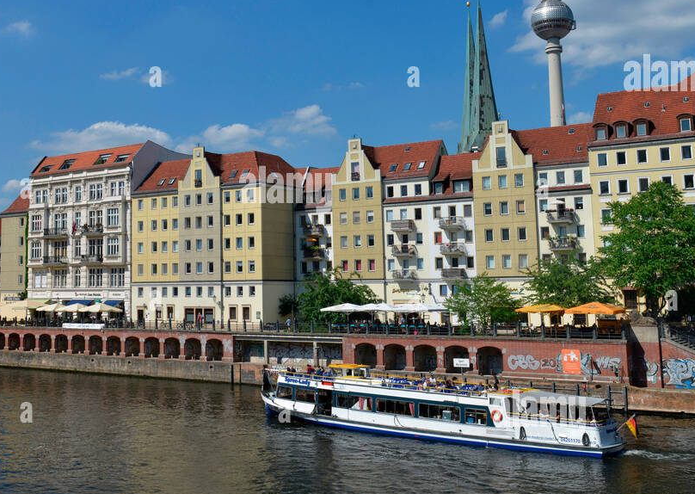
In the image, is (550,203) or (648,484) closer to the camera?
(648,484)

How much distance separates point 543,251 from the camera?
7484 cm

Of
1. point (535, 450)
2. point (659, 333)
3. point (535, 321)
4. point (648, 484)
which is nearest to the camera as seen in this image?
point (648, 484)

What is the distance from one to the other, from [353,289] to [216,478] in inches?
1649

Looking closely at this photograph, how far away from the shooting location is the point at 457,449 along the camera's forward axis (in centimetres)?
4668

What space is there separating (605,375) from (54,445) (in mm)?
39170

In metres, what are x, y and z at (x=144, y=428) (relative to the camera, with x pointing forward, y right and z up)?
(50.37, -13.69, -12.24)

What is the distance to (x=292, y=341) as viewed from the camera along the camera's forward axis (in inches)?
2974

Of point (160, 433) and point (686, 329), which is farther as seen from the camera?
point (686, 329)

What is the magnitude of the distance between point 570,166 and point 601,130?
4371 millimetres

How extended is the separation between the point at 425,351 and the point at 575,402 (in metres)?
24.0

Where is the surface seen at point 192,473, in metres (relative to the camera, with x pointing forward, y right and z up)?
(38.19, -7.92, -11.54)

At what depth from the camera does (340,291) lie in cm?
7701

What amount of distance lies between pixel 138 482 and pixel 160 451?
6.86m

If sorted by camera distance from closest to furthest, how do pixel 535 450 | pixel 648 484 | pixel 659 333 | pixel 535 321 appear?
pixel 648 484
pixel 535 450
pixel 659 333
pixel 535 321

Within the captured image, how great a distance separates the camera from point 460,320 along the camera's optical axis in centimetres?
6981

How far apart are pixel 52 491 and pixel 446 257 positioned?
52217 millimetres

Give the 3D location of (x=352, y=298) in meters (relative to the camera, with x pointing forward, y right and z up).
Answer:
(77.37, 0.42, -5.21)

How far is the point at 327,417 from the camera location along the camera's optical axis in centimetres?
5373

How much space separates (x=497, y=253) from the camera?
76.6 meters

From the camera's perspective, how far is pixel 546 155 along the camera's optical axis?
77.1 metres

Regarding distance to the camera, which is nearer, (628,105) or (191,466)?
(191,466)

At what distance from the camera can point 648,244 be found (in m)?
61.2
